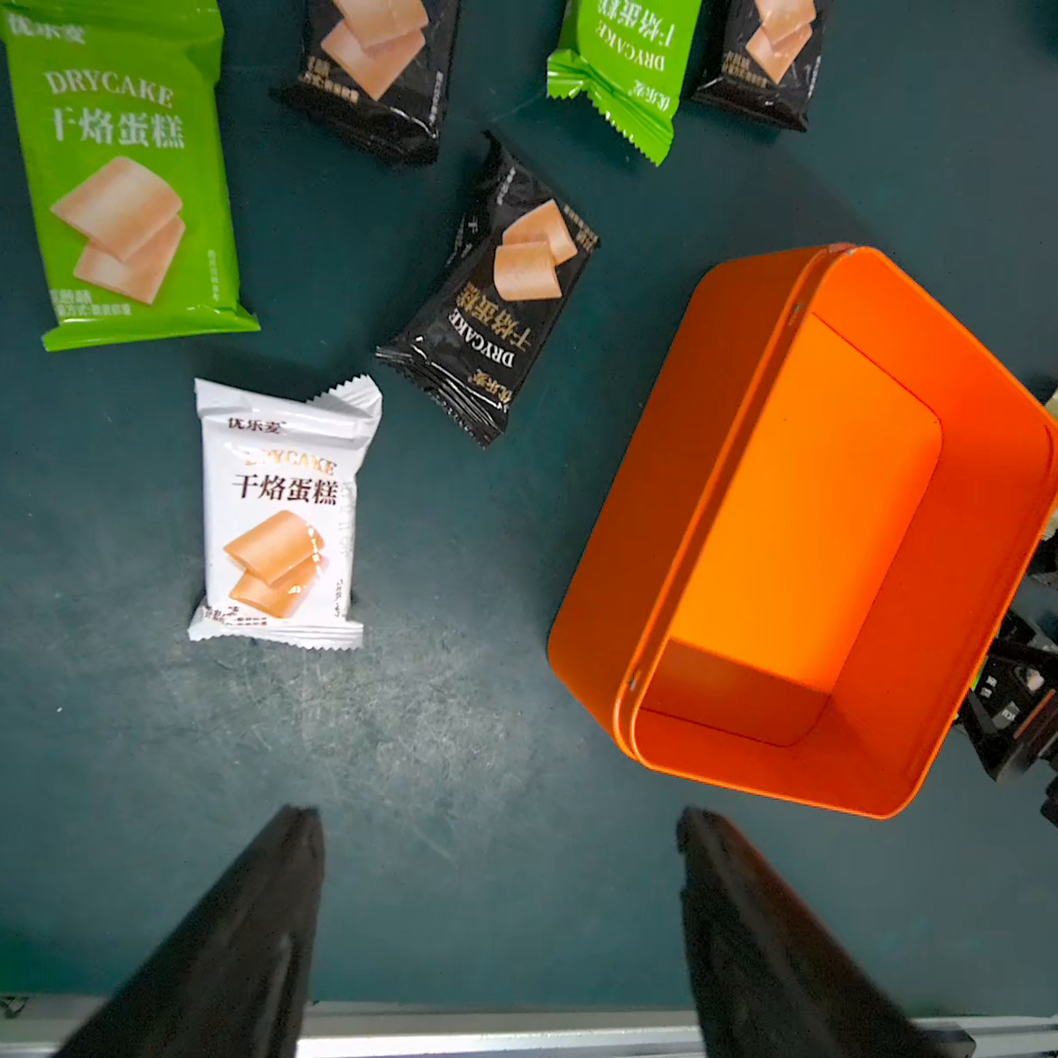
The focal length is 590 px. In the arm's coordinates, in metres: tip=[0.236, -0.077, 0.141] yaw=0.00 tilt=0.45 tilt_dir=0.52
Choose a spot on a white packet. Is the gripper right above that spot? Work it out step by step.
White packet: at (284, 450)
Spot straight below the gripper: (363, 580)
Gap right in the image ≈ -0.023 m
Gap up in the image ≈ 0.048 m
Image right, in the arm's axes = (cos(yaw), sin(yaw)) = (cos(0.00), sin(0.00)) = (1.000, 0.000)
Image up, in the arm's axes = (-sin(yaw), cos(yaw)) = (0.000, 1.000)
Move = gap right * image right + gap up * image up = -0.023 * (1.000, 0.000) + 0.048 * (0.000, 1.000) = (-0.023, 0.048) m
Target = tip + move = (0.236, -0.077) + (-0.023, 0.048) = (0.213, -0.029) m
Distance to move = sqrt((-0.023)^2 + 0.048^2) = 0.053 m
Lined up (within 0.02 m)? 0.053 >= 0.02, so no
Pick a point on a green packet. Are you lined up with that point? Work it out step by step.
Green packet: at (625, 41)
Spot straight below the gripper: (363, 580)
Gap right in the image ≈ 0.091 m
Gap up in the image ≈ 0.164 m
Image right, in the arm's axes = (cos(yaw), sin(yaw)) = (cos(0.00), sin(0.00)) = (1.000, 0.000)
Image up, in the arm's axes = (-sin(yaw), cos(yaw)) = (0.000, 1.000)
Move = gap right * image right + gap up * image up = 0.091 * (1.000, 0.000) + 0.164 * (0.000, 1.000) = (0.091, 0.164) m
Target = tip + move = (0.236, -0.077) + (0.091, 0.164) = (0.327, 0.087) m
Distance to move = sqrt(0.091^2 + 0.164^2) = 0.188 m
Lined up (within 0.02 m)? 0.188 >= 0.02, so no
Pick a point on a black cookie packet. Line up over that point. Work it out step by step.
Black cookie packet: at (760, 71)
Spot straight below the gripper: (363, 580)
Gap right in the image ≈ 0.147 m
Gap up in the image ≈ 0.164 m
Image right, in the arm's axes = (cos(yaw), sin(yaw)) = (cos(0.00), sin(0.00)) = (1.000, 0.000)
Image up, in the arm's axes = (-sin(yaw), cos(yaw)) = (0.000, 1.000)
Move = gap right * image right + gap up * image up = 0.147 * (1.000, 0.000) + 0.164 * (0.000, 1.000) = (0.147, 0.164) m
Target = tip + move = (0.236, -0.077) + (0.147, 0.164) = (0.383, 0.087) m
Distance to move = sqrt(0.147^2 + 0.164^2) = 0.220 m
Lined up before the move (within 0.02 m)? 0.220 >= 0.02, so no
